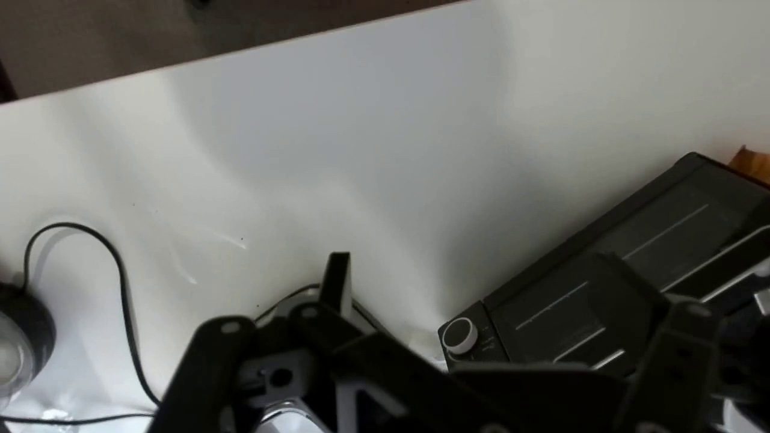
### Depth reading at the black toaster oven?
439 mm

